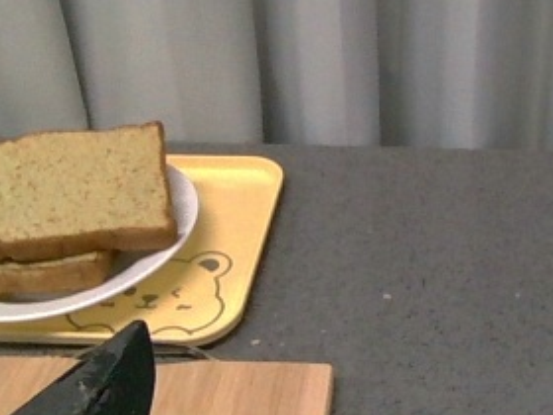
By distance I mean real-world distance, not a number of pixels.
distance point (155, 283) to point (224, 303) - 6 centimetres
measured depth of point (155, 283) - 58 centimetres
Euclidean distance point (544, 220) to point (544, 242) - 3 centimetres
